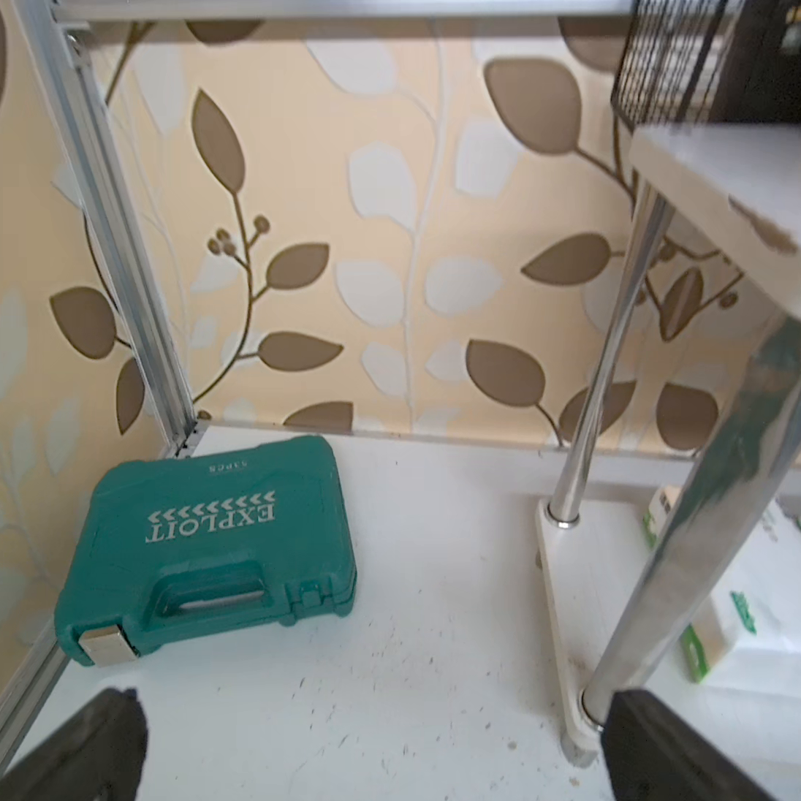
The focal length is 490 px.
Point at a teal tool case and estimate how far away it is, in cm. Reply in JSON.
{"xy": [207, 545], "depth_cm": 43.4}
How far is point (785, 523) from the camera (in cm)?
35.5
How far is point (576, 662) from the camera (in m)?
0.343
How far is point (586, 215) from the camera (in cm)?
46.9
